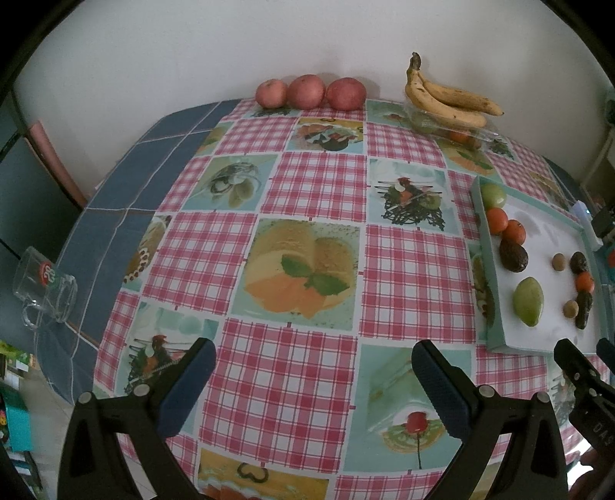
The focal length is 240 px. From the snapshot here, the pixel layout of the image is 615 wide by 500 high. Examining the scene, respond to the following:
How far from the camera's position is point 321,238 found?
0.250 m

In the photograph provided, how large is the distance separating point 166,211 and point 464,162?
475mm

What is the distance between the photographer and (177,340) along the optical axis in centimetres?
20.4

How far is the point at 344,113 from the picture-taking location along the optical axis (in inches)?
15.33

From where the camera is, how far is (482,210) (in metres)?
0.224

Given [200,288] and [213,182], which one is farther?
[213,182]

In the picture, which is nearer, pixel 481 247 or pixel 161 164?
pixel 481 247

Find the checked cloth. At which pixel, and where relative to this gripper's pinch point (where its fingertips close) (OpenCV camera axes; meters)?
(315,185), offset (0.006, -0.143, 0.158)

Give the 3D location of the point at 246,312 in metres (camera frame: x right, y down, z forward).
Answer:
(-0.062, 0.040, 0.216)

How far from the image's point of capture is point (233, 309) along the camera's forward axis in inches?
8.59

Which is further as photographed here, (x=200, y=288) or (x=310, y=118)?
(x=310, y=118)

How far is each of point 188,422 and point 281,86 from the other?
55.9cm

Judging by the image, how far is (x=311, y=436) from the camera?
0.520ft

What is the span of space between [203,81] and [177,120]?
12.5cm

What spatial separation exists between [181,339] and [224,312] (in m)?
0.056

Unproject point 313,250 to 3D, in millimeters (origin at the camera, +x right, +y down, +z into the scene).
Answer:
(2, -20, 244)

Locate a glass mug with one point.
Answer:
(46, 287)

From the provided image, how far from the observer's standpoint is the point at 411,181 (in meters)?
0.286

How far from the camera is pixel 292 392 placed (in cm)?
17.9
